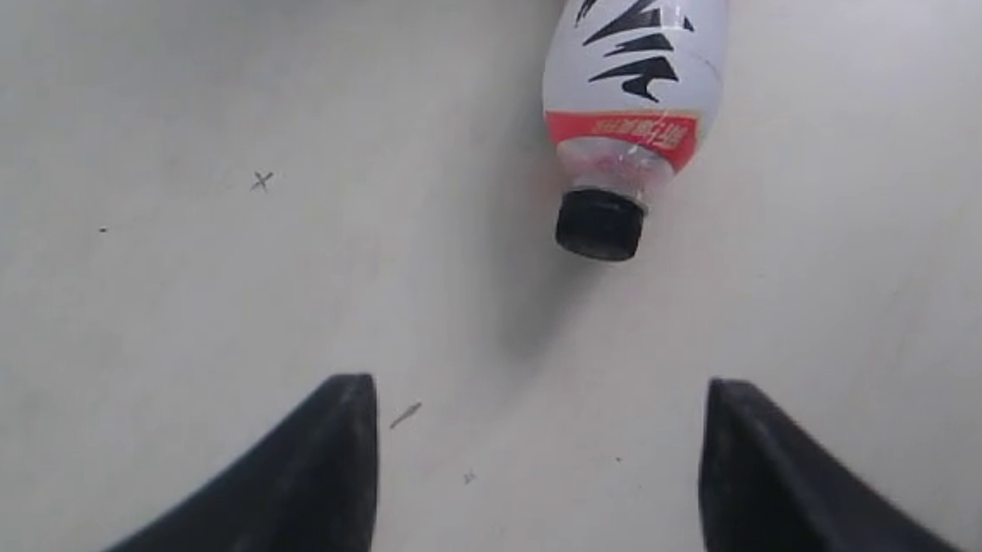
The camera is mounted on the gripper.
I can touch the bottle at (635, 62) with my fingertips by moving 30 mm right, 19 mm up and 187 mm forward.
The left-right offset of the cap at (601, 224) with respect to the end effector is 19 mm right.
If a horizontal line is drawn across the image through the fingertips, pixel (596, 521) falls below it.
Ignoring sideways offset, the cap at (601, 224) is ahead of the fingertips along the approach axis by 172 mm.
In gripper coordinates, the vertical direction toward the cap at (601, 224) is down.
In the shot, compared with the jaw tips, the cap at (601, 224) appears higher.
